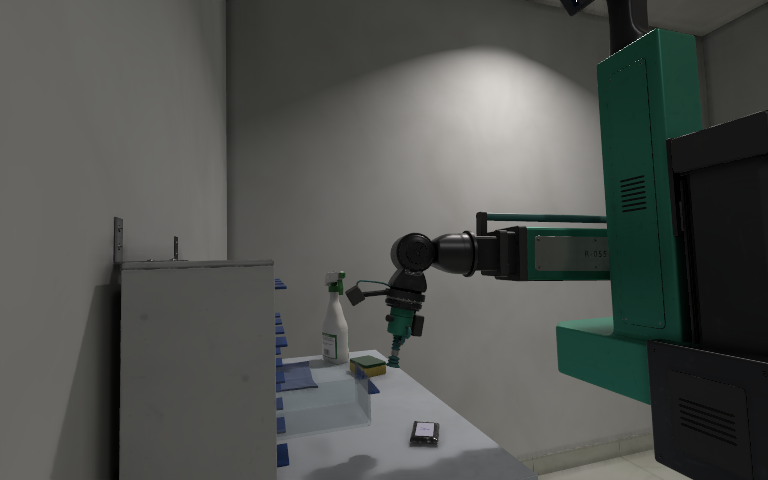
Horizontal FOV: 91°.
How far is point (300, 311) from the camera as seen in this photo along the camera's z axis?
1.754 metres

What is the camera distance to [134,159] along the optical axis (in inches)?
20.40

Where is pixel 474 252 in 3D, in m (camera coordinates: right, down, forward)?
(0.153, 0.021, 0.641)

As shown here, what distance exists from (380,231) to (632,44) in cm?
139.1

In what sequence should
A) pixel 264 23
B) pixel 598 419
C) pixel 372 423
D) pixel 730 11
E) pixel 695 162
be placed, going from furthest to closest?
pixel 730 11 > pixel 598 419 > pixel 264 23 > pixel 372 423 > pixel 695 162

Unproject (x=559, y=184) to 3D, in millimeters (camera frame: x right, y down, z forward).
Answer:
(1033, -327, 2234)

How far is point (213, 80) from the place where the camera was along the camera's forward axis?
1.311 meters

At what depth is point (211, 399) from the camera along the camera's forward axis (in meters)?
0.429

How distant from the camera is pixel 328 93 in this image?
186.2cm

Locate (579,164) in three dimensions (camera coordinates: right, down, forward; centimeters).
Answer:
(117.8, -45.5, 228.7)

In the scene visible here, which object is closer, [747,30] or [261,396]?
[261,396]

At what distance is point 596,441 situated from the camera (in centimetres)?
218.8

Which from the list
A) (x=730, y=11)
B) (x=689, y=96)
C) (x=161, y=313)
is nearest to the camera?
(x=161, y=313)

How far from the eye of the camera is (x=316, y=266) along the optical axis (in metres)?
1.789

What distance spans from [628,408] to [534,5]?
2475 mm

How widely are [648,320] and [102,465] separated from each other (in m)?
0.724

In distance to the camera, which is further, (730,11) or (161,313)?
(730,11)

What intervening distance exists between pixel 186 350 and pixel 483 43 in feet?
7.406

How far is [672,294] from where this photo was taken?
0.533 meters

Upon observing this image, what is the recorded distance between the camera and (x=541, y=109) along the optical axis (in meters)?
2.232

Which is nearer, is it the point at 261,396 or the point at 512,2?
the point at 261,396

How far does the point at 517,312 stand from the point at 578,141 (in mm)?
1108

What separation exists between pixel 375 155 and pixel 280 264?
711 millimetres
